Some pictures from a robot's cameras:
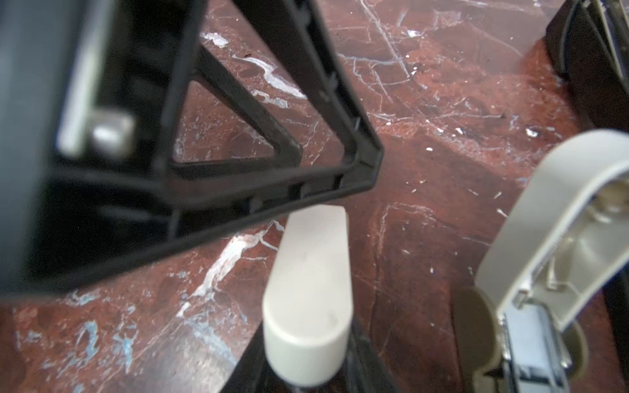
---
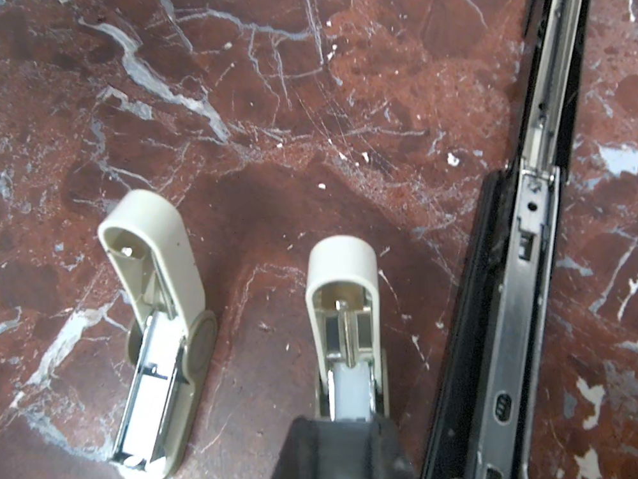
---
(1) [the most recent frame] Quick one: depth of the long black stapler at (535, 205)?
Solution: around 16.8cm
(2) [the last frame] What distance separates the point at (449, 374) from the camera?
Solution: around 17.4cm
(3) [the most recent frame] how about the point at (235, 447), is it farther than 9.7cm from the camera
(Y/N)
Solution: Y
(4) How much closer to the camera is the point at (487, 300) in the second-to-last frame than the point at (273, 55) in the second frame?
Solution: 15.3cm
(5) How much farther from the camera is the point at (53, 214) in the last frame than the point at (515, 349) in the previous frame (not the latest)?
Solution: 15.0cm
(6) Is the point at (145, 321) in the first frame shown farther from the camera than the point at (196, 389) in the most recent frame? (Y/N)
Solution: N
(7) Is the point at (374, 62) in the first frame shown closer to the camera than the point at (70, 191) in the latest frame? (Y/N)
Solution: Y
